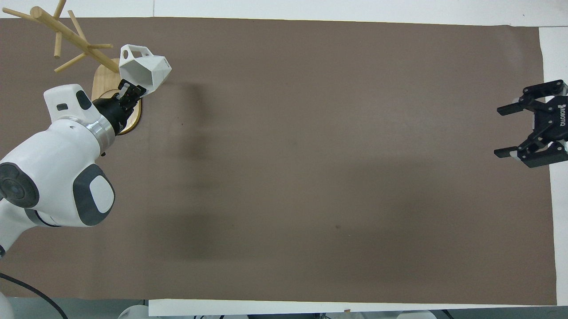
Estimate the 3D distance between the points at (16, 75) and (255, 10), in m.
0.721
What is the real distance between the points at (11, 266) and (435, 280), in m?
1.149
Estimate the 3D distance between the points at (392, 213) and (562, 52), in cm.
68.8
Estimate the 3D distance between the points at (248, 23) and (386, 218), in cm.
68.5
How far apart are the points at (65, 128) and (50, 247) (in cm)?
52.9
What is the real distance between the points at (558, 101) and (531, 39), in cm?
53.8
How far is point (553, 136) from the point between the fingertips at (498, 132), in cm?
9.5
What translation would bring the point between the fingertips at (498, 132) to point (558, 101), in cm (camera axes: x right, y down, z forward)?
4.6, -4.5, -7.4
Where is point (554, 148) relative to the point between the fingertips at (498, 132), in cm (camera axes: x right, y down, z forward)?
1.7, 3.3, -10.0
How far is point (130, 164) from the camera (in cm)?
84.7
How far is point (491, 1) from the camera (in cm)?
89.7
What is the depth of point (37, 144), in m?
0.441
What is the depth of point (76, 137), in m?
0.483
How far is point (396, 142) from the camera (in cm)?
85.6
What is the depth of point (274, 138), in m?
0.858
